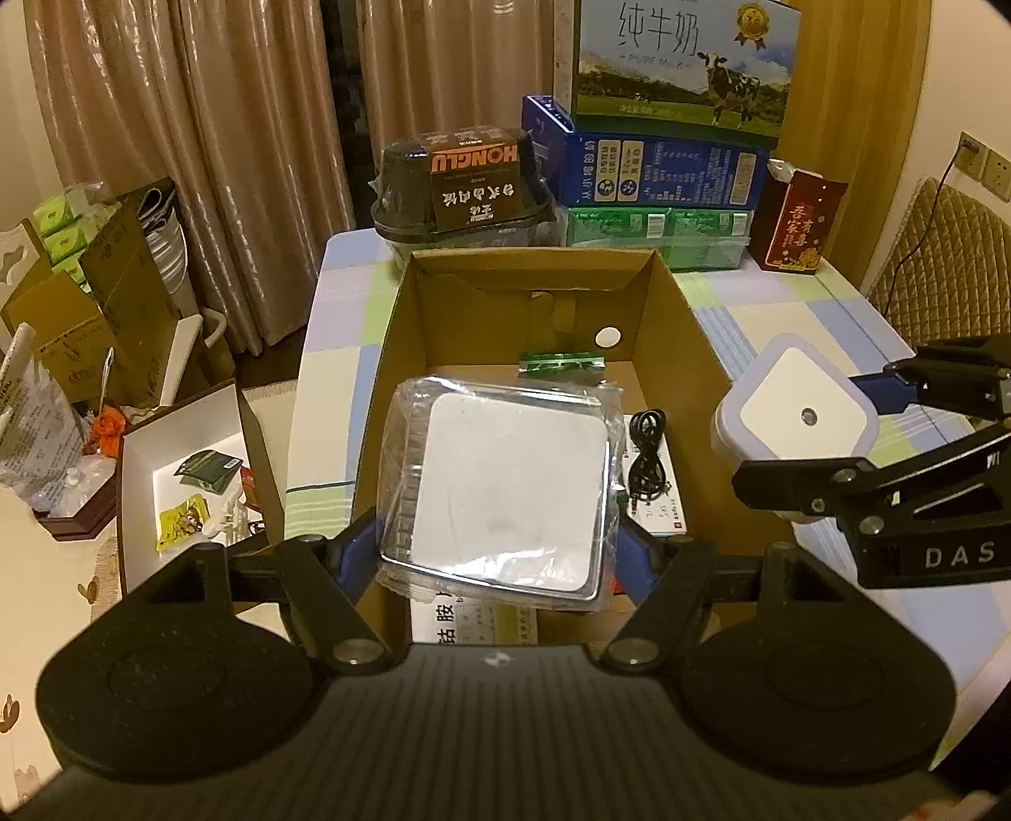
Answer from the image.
the white square at (510, 489) aperture needed (cm) = 5.3
the white square at (510, 489) camera distance (cm) = 13.6
the cardboard box at (703, 69) distance from viewpoint (cm) = 38.3
